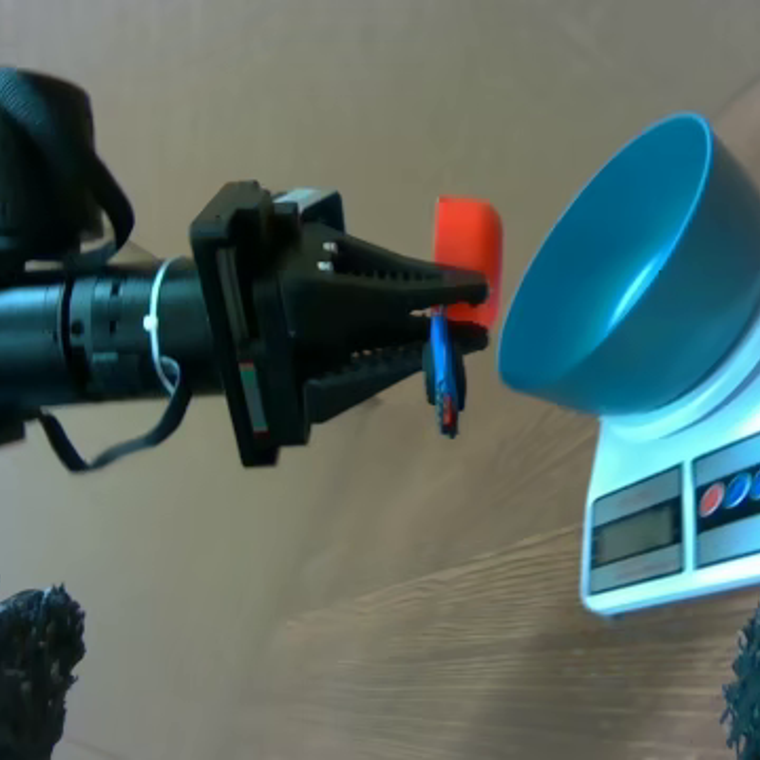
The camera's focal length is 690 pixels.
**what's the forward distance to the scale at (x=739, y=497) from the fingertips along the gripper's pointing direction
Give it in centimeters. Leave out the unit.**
17.8

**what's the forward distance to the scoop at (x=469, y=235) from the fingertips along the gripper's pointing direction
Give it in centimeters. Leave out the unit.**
21.6

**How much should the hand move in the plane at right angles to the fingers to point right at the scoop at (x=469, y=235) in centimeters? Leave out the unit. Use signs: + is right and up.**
[2.1, 0.5]

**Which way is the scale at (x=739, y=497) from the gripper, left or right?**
right

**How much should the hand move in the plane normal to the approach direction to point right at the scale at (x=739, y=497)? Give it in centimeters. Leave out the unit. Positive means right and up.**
[14.0, -10.0]

